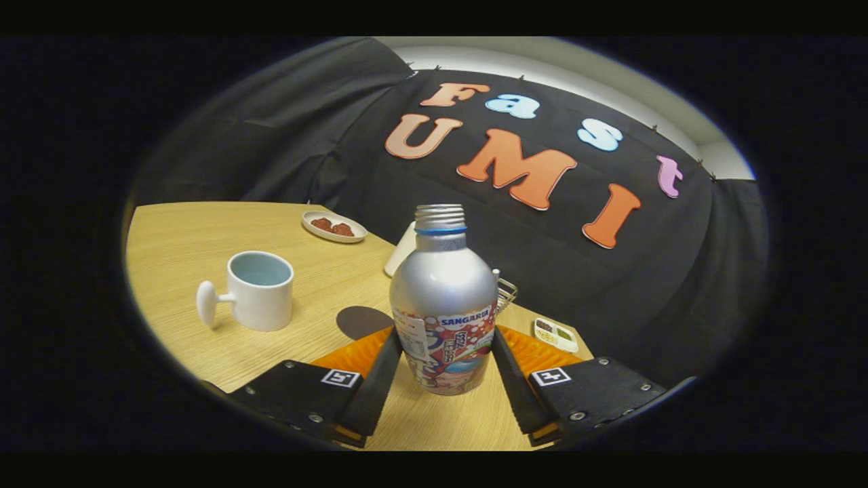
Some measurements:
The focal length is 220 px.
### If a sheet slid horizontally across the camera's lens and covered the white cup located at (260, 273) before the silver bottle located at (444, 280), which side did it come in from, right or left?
Left

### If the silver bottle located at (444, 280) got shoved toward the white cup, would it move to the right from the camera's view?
No

